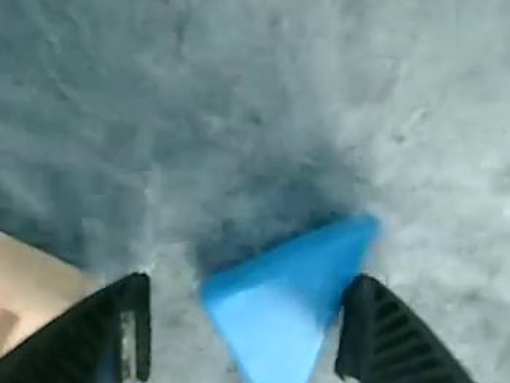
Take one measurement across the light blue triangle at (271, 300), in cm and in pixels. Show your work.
Physical size ≈ 2.2 cm
Opposite edges: (216, 274), (329, 327)
Apparent size = √((329 − 216)² + (327 − 274)²) = 125 px
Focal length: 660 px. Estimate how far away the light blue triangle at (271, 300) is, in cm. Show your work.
Distance = focal length × physical size / apparent size = 660 × 2.2 / 125 = 11.6 cm
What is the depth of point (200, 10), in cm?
11.3
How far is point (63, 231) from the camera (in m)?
0.125
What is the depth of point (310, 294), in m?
0.115
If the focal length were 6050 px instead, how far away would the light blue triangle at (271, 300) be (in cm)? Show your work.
Distance = focal length × physical size / apparent size = 6050 × 2.2 / 125 = 106.5 cm
